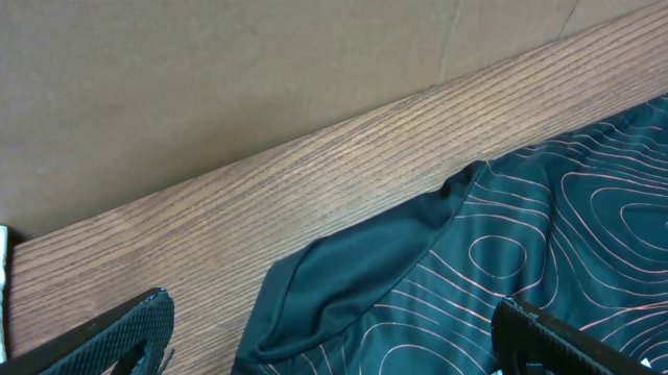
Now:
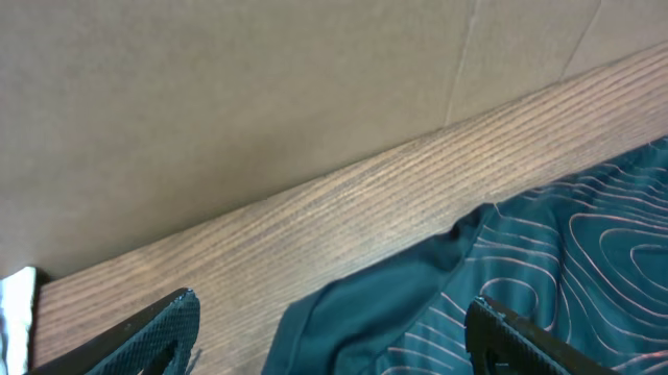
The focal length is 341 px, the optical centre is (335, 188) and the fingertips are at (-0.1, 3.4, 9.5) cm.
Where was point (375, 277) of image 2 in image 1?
[362, 235]
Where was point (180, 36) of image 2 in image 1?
out of view
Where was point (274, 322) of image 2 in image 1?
[259, 280]
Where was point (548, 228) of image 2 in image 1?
[540, 186]
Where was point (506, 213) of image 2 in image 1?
[498, 170]
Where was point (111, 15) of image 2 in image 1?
out of view
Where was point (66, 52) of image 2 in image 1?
out of view
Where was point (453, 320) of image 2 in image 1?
[440, 276]
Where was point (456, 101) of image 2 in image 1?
[451, 54]
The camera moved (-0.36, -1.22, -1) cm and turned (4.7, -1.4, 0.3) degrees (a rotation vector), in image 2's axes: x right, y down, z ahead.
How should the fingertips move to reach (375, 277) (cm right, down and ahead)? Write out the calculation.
Same point in image 1: (362, 235)
Lens distortion: small, but the point shifts too little to triangulate reliably
Depth ≈ 23.7 cm
Right of the camera = (x − centre x) × depth / focal length = (375 − 335) × 23.7 / 341 = 2.8 cm
Down from the camera = (y − centre y) × depth / focal length = (277 − 188) × 23.7 / 341 = 6.2 cm
Offset = (right, down, depth) − fingertips = (2.8, 6.2, 23.7) − (-0.1, 3.4, 9.5) = (2.9, 2.8, 14.2) cm
Between the fingers? no
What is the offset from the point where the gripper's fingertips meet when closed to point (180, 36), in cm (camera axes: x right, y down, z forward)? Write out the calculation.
Same point in image 1: out of view, so can't triangulate
Depth ≈ 17.7 cm
Right of the camera ≈ -8.2 cm
Down from the camera ≈ -8.0 cm
Offset = (right, down, depth) − fingertips = (-8.2, -8.0, 17.7) − (-0.1, 3.4, 9.5) = (-8.1, -11.4, 8.2) cm
Between the fingers? no
